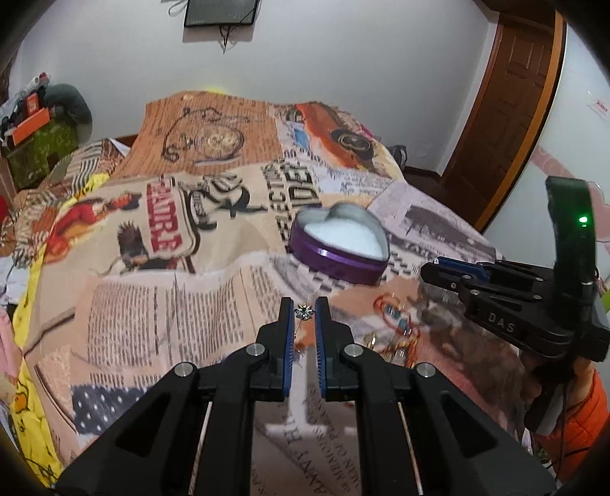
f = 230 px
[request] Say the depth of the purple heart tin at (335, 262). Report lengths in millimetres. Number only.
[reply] 206
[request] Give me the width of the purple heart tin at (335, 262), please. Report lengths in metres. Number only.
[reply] 0.095
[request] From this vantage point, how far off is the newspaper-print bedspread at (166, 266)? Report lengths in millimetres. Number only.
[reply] 196
